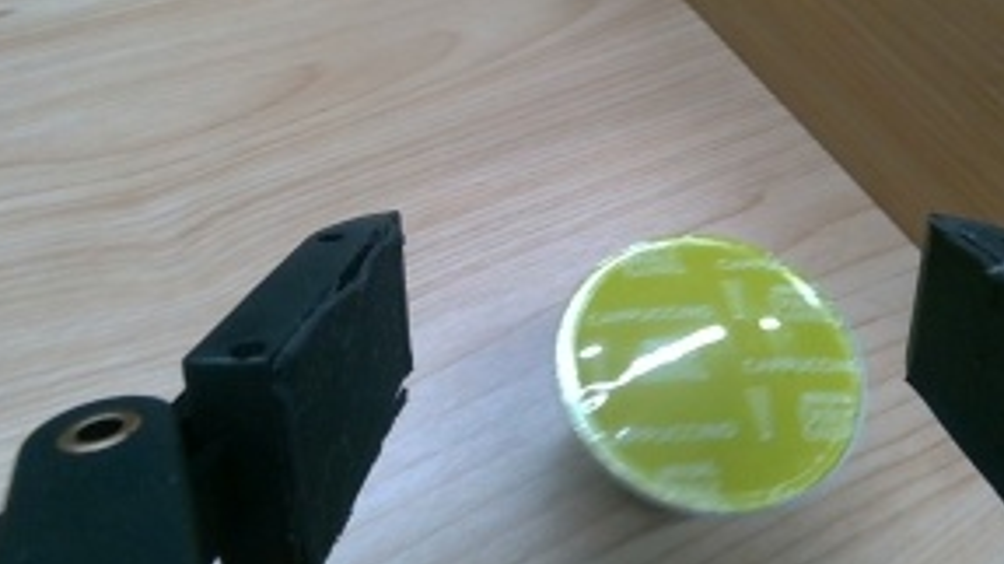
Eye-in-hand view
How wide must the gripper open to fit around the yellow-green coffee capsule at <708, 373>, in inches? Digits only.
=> 2.0
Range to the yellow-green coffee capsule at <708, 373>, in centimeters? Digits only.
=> 12.8
